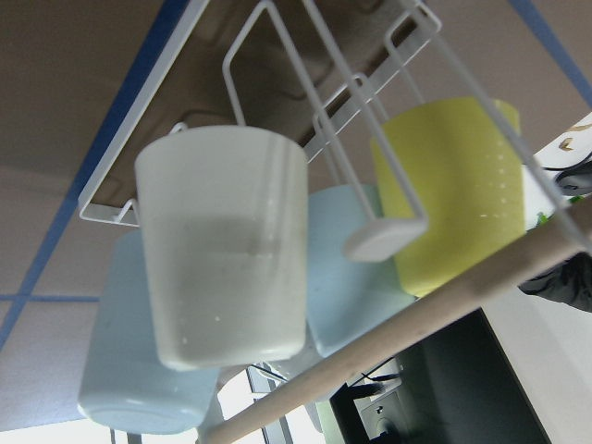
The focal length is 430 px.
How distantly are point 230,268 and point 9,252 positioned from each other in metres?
0.249

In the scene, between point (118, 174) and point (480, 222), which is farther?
point (118, 174)

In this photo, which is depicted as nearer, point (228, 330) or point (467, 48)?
point (228, 330)

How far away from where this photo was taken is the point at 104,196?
0.298m

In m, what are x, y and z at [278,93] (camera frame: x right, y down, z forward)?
(-0.012, -0.081, 0.273)

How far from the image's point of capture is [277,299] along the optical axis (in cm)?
15.6

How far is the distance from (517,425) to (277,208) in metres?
0.521

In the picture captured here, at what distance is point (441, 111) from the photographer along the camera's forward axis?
19.4cm

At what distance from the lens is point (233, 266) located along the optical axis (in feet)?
0.495

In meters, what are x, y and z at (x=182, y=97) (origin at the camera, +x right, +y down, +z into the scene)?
(-0.067, -0.072, 0.252)

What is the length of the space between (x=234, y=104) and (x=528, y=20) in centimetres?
22.0

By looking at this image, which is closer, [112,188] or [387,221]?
[387,221]

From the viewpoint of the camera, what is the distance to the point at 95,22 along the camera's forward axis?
0.663 ft

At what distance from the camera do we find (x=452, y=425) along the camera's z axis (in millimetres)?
601

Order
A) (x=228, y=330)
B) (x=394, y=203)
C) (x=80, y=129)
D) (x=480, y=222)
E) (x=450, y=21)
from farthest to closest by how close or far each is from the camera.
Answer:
(x=450, y=21)
(x=80, y=129)
(x=394, y=203)
(x=480, y=222)
(x=228, y=330)

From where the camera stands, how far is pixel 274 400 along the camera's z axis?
0.704 ft

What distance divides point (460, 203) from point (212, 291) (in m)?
0.112

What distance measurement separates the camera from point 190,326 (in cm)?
15.0

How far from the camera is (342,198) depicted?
0.234 m

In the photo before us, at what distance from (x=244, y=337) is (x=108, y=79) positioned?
0.163 meters

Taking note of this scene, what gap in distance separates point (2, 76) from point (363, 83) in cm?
20.6

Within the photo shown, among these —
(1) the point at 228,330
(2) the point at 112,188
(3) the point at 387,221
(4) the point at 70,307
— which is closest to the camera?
(3) the point at 387,221

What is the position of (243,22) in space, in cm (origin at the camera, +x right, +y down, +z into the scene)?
(-2.8, -10.4, 22.5)
